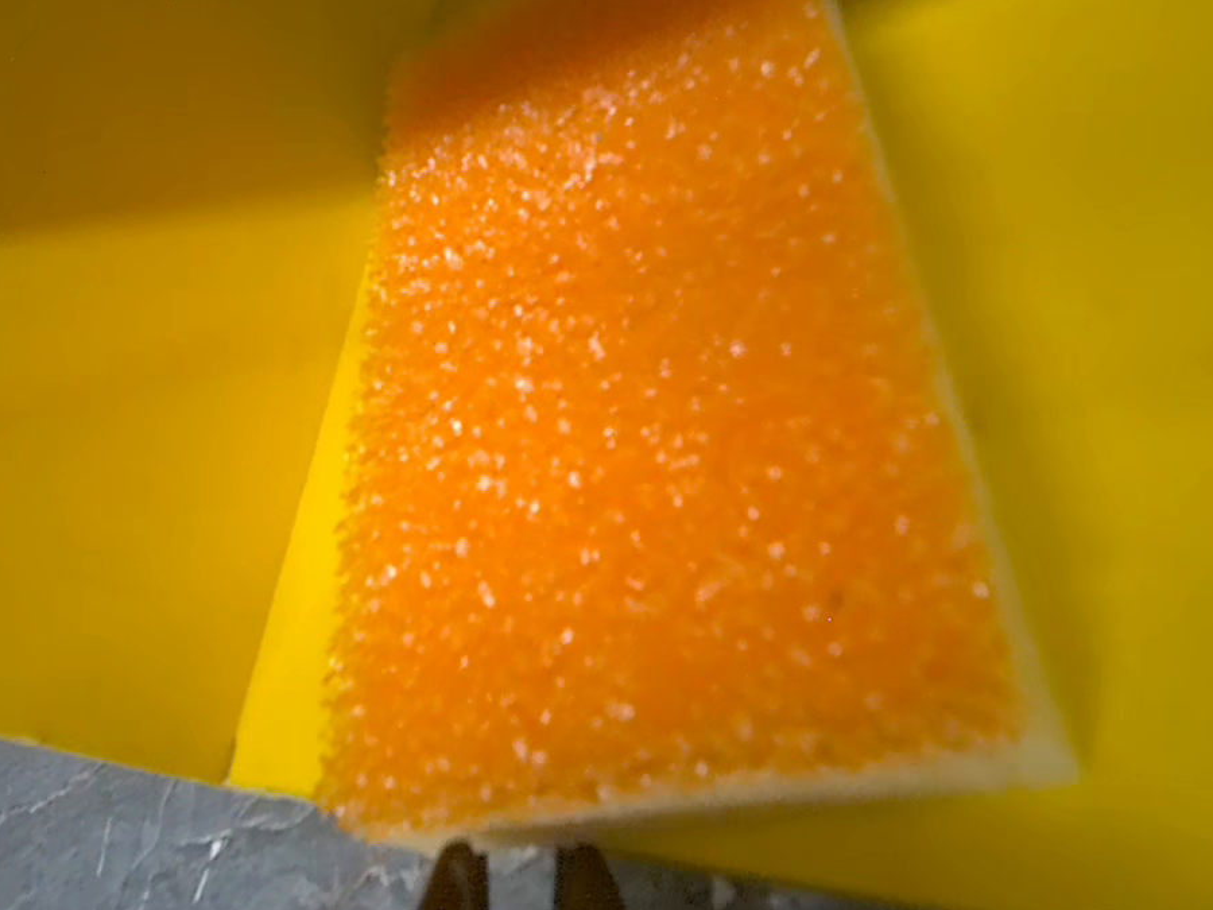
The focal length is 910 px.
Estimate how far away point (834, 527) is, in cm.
7.9
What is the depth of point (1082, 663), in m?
0.080
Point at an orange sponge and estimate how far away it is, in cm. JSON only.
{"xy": [678, 596], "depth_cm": 8.4}
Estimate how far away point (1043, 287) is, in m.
0.096
